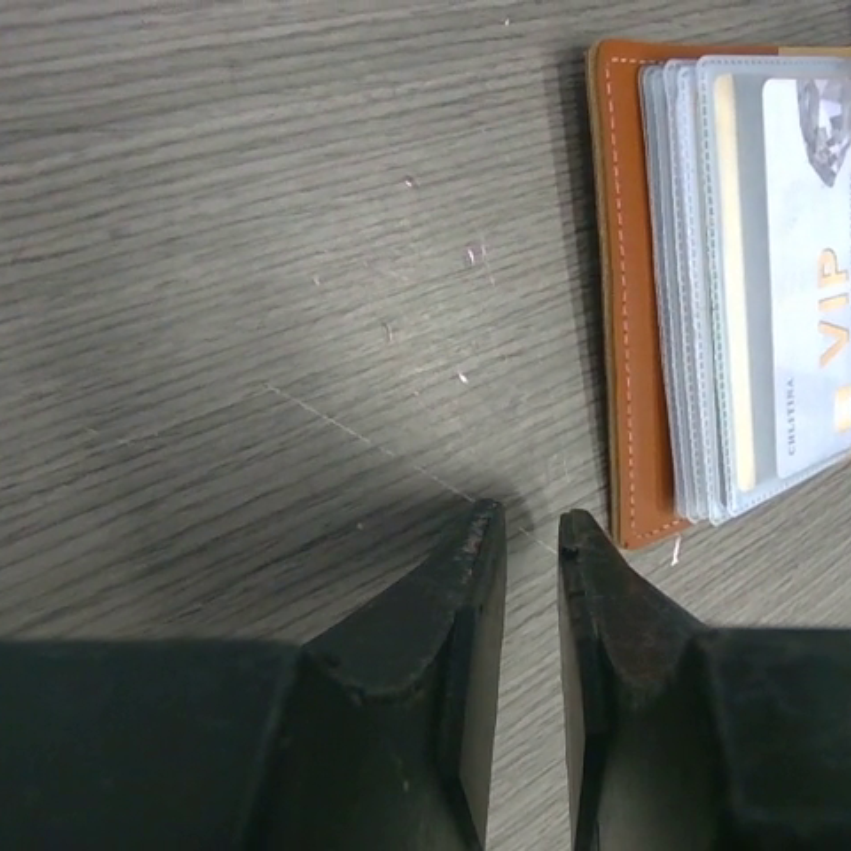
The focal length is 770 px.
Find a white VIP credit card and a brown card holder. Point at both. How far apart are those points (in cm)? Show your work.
White VIP credit card: at (830, 116), depth ≈ 16.7 cm
Brown card holder: at (642, 486), depth ≈ 16.2 cm
Difference in the image plane ≈ 9.1 cm
Depth difference = 16.7 - 16.2 = 0.5 cm
Total distance = sqrt(difference in the image plane^2 + depth difference^2) = sqrt(9.1^2 + 0.5^2) = 9.1 cm
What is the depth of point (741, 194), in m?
0.15
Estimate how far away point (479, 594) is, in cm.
9.9
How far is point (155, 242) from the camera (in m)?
0.11
